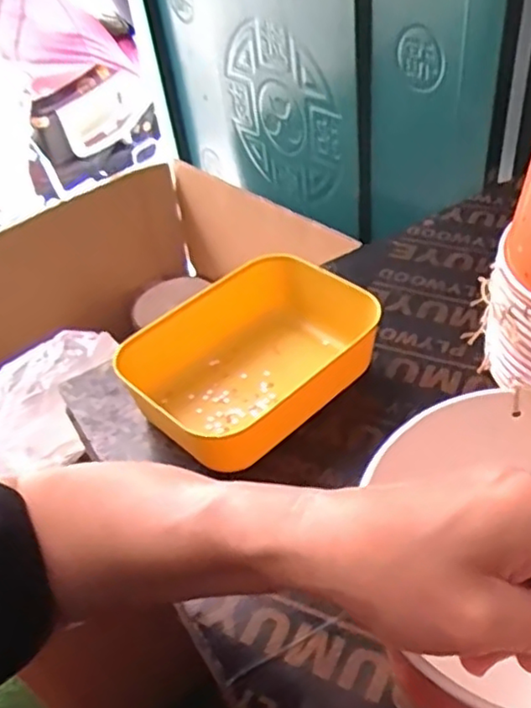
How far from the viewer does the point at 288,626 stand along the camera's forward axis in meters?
0.390

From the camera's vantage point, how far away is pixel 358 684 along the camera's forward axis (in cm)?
35.7

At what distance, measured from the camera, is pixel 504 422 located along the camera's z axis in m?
0.335

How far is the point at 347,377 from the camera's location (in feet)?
1.662

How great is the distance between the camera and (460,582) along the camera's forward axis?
20.0cm

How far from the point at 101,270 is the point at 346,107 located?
557mm

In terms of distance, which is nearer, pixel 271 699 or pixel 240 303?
pixel 271 699

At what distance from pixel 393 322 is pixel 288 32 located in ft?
1.676

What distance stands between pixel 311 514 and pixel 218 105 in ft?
3.394

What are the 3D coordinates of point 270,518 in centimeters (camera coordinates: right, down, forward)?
(0.2, 6.3, 24.2)

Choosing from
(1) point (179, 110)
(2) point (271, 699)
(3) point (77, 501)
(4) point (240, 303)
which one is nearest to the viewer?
(3) point (77, 501)

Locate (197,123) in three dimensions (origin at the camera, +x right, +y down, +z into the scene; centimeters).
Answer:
(-12.2, -41.8, 124.5)

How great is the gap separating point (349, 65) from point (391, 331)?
43.4 centimetres

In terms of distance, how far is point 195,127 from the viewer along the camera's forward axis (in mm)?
1251

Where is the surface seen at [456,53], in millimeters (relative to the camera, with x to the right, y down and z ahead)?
(202, -313, 705)

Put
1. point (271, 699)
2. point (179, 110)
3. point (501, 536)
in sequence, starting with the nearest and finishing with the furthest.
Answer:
1. point (501, 536)
2. point (271, 699)
3. point (179, 110)

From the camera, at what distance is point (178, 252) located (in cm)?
130.5

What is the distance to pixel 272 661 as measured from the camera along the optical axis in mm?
375

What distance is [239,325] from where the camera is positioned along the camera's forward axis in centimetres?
57.2

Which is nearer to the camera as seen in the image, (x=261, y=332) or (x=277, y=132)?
(x=261, y=332)

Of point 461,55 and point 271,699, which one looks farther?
point 461,55

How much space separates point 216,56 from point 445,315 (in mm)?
733

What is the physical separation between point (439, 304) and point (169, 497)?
0.381 m
